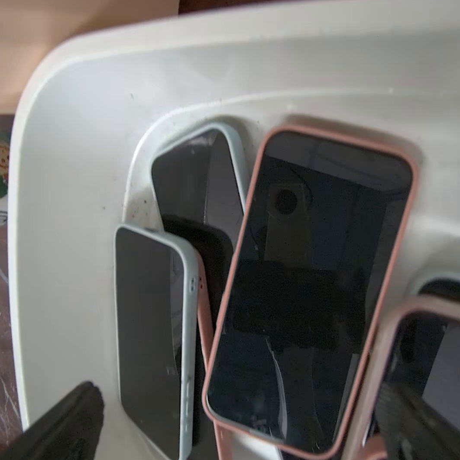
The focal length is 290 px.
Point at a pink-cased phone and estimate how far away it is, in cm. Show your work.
Pixel: (337, 137)
Endpoints: (230, 268), (379, 311)
Apparent size = sqrt((379 - 230)^2 + (311 - 268)^2) = 155 px
Physical size: about 7.5 cm
Depth = focal length * physical size / apparent size = 290 * 7.5 / 155 = 14.0 cm
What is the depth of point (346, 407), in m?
0.146
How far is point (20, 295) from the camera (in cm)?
17.0
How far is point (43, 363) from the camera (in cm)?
19.0
